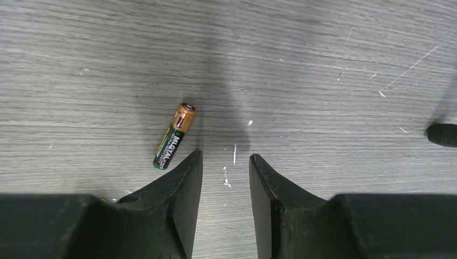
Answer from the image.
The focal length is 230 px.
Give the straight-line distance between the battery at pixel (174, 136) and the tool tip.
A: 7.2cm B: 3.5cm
B: 3.5cm
